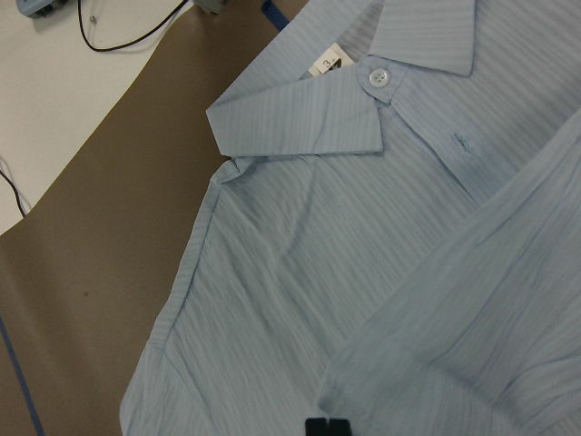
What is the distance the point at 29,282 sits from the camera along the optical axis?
1.344 ft

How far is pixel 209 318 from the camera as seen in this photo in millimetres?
311

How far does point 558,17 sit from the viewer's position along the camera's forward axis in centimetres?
22.5

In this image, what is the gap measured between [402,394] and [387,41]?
207 millimetres

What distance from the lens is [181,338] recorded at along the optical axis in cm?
32.0

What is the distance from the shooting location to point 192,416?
30.8 cm

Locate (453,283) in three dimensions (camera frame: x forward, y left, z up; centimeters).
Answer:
(21.3, -8.2, -3.4)

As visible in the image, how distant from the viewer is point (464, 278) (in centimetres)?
21.3

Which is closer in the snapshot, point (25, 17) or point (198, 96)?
point (198, 96)

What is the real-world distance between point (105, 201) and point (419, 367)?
29.3cm

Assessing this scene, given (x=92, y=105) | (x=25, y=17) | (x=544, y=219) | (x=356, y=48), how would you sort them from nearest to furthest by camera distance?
1. (x=544, y=219)
2. (x=356, y=48)
3. (x=92, y=105)
4. (x=25, y=17)

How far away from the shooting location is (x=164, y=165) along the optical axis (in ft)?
1.13

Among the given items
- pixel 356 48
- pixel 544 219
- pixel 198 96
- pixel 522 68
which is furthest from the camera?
pixel 198 96

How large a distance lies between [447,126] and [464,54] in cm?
4.3

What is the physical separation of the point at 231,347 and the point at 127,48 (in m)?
0.42

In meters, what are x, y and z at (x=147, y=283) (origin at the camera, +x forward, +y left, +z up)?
(0.341, 0.117, -0.055)

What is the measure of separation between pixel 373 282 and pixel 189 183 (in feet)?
0.54

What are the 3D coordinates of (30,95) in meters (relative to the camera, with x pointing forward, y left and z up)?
(0.618, 0.385, 0.178)

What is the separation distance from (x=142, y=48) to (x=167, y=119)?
0.751ft

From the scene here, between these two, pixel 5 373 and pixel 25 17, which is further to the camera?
pixel 25 17

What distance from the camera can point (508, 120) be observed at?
0.760 feet

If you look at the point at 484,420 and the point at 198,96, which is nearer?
the point at 484,420

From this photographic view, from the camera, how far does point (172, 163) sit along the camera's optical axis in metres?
0.34
